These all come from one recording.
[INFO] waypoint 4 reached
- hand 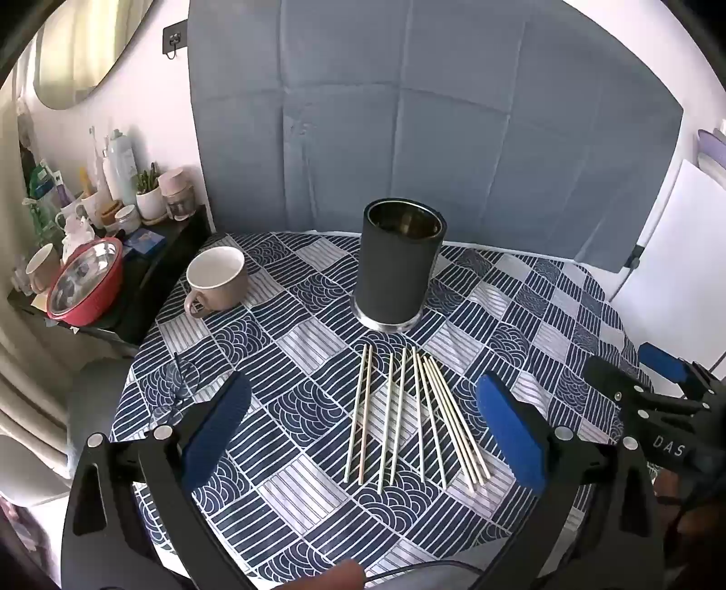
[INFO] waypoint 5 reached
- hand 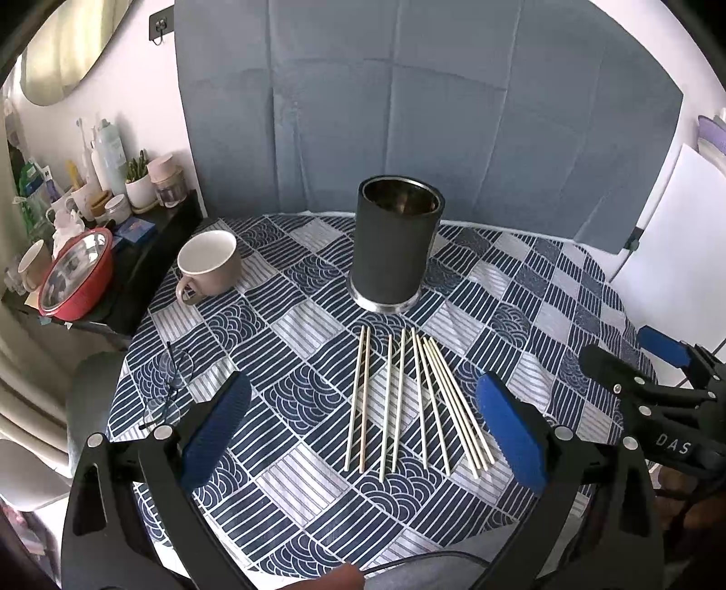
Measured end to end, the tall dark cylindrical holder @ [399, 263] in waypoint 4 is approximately 19.7 cm.
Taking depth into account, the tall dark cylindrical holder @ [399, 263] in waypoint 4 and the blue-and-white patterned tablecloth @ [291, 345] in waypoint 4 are 19.1 cm apart.
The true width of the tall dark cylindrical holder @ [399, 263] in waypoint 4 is 9.7 cm.
